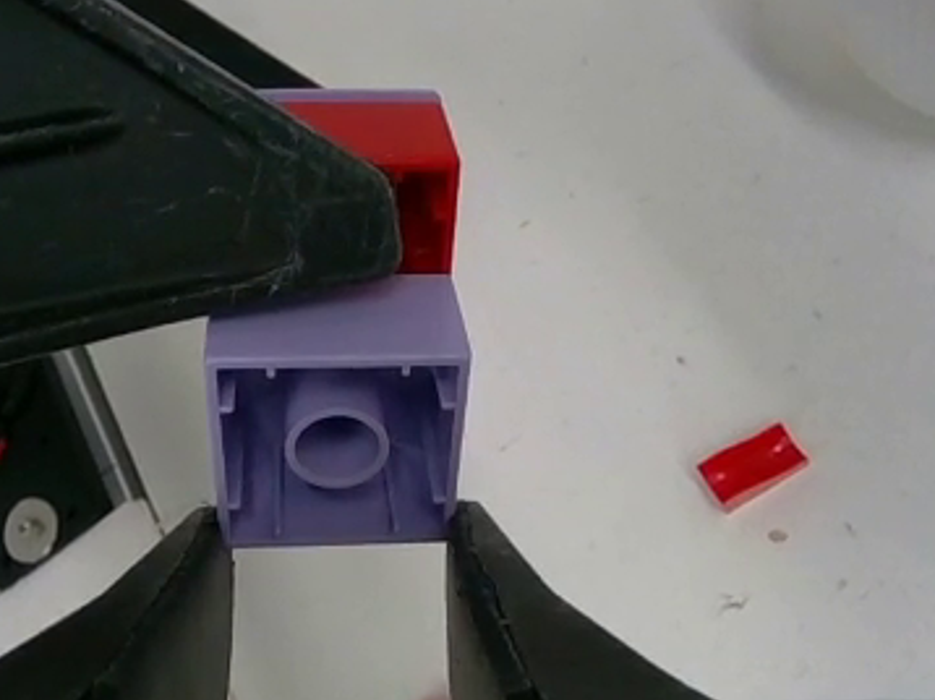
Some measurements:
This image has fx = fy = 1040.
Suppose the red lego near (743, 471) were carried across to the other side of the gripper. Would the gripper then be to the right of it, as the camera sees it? Yes.
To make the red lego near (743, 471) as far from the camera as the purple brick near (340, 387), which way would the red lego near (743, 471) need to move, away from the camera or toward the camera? Toward the camera.
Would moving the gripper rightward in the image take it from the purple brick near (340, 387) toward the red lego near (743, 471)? Yes.
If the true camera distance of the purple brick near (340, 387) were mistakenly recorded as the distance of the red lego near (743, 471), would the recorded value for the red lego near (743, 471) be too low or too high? Too low.
